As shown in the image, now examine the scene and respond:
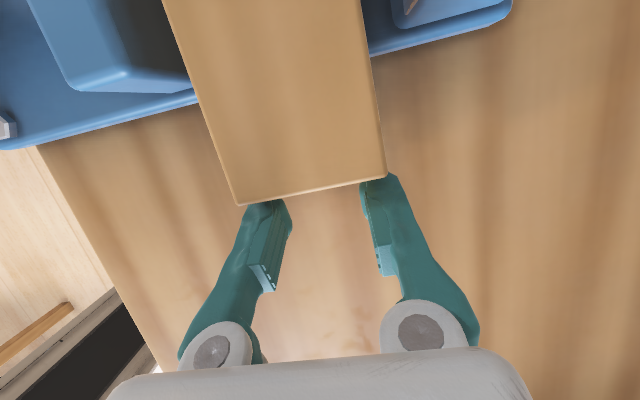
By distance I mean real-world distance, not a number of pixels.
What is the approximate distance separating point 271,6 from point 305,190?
0.180 ft

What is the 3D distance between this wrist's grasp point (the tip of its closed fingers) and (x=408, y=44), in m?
0.081

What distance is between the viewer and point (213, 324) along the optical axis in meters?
0.075

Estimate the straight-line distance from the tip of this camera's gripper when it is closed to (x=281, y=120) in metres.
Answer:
0.046

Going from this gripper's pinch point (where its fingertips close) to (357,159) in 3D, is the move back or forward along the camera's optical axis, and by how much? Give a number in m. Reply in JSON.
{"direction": "back", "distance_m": 0.033}

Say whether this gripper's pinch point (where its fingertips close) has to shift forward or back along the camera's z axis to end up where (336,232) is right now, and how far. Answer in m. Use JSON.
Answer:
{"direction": "forward", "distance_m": 0.055}

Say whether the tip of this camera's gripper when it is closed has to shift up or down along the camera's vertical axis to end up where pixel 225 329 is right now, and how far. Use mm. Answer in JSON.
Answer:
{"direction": "down", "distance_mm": 33}

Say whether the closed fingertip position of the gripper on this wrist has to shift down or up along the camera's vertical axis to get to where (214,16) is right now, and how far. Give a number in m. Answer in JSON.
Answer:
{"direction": "up", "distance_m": 0.054}

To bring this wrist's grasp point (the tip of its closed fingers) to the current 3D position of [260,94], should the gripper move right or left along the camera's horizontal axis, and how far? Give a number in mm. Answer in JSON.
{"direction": "left", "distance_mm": 20}

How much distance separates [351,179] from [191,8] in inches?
2.73

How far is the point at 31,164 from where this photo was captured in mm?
1189

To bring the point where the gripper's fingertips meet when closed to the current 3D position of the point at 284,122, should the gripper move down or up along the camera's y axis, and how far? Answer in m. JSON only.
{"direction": "up", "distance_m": 0.026}

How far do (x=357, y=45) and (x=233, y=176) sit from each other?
0.057 meters

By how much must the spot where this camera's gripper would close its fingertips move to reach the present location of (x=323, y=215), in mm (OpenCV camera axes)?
(0, 9, 52)

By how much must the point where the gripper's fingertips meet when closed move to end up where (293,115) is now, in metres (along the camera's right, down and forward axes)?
(-0.010, -0.028, -0.036)

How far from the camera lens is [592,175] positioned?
15.1 cm

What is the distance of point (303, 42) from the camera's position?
0.080m

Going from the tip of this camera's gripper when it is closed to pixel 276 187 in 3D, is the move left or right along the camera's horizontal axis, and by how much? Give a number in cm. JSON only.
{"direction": "left", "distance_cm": 1.7}

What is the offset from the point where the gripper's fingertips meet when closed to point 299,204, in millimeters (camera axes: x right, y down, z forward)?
(-15, 2, 51)

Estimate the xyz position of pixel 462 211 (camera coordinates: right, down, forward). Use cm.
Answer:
(8.5, 0.7, 16.5)
